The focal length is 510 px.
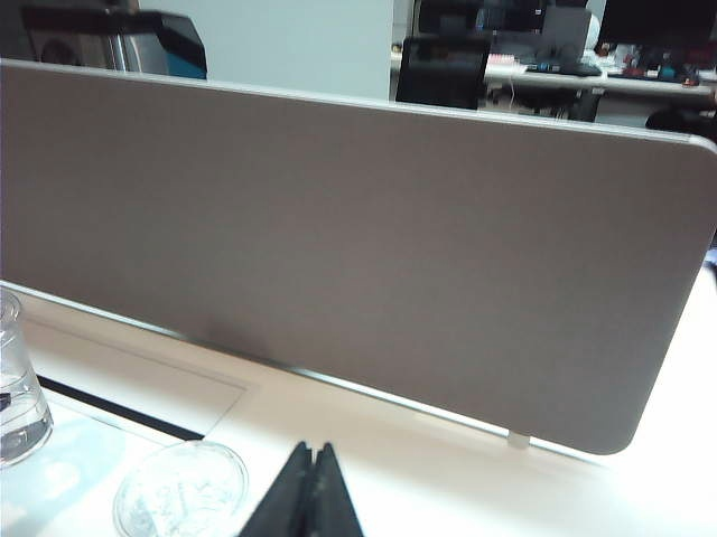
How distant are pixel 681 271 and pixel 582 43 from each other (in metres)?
3.395

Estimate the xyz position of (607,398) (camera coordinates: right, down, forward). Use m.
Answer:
(0.232, 0.126, 0.490)

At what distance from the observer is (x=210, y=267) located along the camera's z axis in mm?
609

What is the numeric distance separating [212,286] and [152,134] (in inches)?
7.37

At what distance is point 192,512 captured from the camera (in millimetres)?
365

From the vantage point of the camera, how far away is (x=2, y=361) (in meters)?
0.403

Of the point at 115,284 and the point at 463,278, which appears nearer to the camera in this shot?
the point at 463,278

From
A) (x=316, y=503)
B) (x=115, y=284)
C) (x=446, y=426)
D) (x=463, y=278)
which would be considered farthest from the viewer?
(x=115, y=284)

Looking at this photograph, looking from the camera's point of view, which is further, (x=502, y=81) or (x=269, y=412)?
(x=502, y=81)

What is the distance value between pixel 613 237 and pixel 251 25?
1335 millimetres

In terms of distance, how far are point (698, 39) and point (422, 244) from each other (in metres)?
3.446

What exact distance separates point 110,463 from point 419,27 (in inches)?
105.00

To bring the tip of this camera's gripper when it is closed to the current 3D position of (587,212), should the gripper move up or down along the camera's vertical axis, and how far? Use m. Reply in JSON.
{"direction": "up", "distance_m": 0.082}

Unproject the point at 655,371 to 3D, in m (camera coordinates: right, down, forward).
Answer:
(0.261, 0.095, 0.460)

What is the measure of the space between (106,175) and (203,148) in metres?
0.152

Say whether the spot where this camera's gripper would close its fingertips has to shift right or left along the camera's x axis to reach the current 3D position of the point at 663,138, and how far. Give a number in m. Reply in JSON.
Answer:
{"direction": "right", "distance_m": 0.227}

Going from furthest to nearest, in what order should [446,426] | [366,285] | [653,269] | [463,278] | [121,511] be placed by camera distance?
[446,426] > [366,285] > [463,278] > [653,269] > [121,511]

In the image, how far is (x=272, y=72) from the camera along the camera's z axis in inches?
61.05

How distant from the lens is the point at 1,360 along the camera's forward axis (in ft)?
1.318

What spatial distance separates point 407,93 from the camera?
2.799 meters

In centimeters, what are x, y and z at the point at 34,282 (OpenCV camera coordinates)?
(-49.2, 2.3, 76.1)

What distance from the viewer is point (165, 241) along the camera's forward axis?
616 millimetres

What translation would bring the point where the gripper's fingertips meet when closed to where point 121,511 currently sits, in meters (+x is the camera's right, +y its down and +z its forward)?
(-0.164, 0.137, 0.268)

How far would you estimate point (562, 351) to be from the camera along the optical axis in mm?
484

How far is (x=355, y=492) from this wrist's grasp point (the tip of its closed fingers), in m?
0.451

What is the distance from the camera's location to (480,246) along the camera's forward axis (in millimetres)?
466
